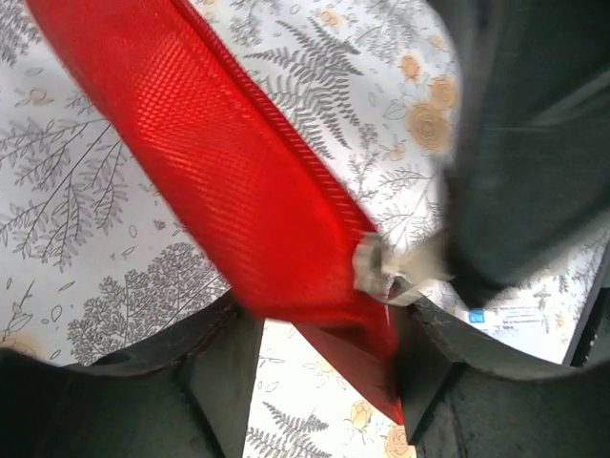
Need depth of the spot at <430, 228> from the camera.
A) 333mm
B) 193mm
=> A
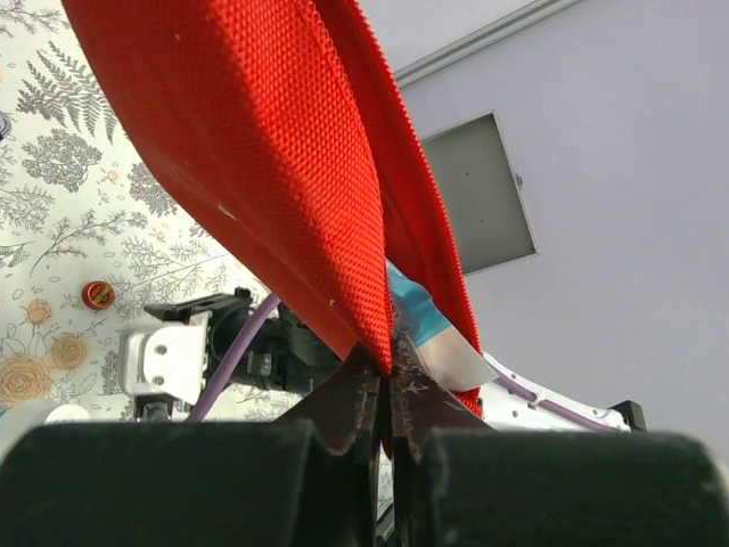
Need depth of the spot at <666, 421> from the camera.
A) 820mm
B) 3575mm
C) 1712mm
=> A
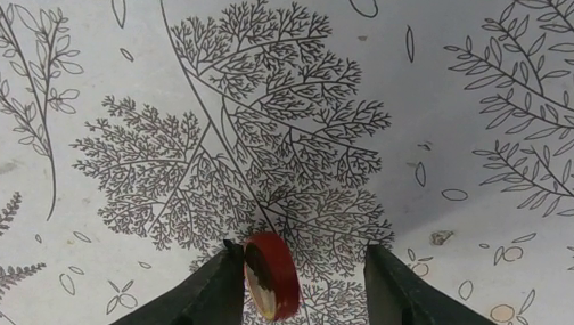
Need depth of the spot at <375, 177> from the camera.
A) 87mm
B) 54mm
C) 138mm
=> C
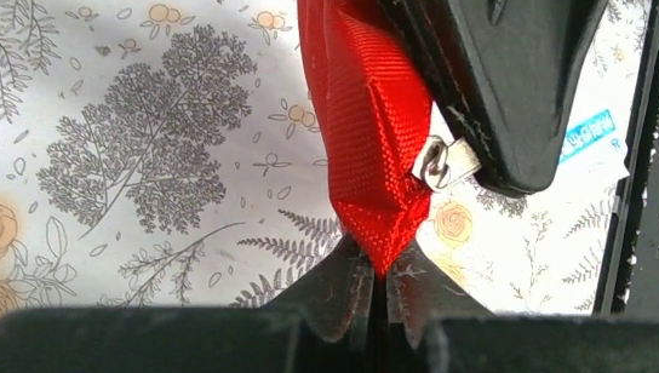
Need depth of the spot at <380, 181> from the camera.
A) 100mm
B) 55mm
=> A
